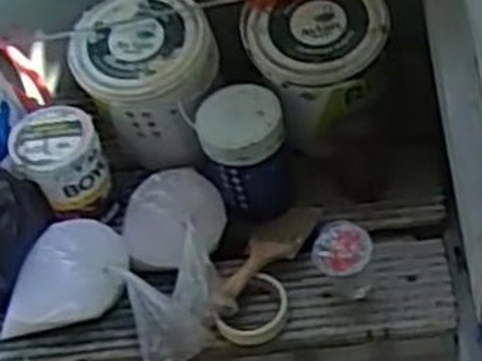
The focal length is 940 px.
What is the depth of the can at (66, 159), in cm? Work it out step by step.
Opposite edges: (60, 105), (60, 213)
Real size: about 14.1 cm
Size in pixels = 213 - 105 = 108 px
Distance = focal length * real size / size in pixels = 940 * 14.1 / 108 = 122.7 cm
